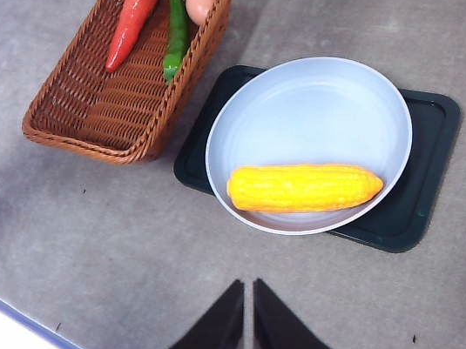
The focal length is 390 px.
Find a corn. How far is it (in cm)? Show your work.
Position in the image: (305, 186)
Edges: (226, 190), (382, 185)
Apparent span = √((382 - 226)² + (190 - 185)²) = 156 px
True span ≈ 13.6 cm
Depth = focal length · true span / apparent span = 390 · 13.6 / 156 = 34.0 cm
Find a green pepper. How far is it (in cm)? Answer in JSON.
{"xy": [173, 36], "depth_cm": 48.2}
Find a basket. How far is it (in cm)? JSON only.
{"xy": [104, 107], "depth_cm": 51.4}
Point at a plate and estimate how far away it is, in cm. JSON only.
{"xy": [310, 101], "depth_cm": 42.2}
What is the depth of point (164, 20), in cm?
54.4
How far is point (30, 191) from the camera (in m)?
0.508
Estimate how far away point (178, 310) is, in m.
0.381
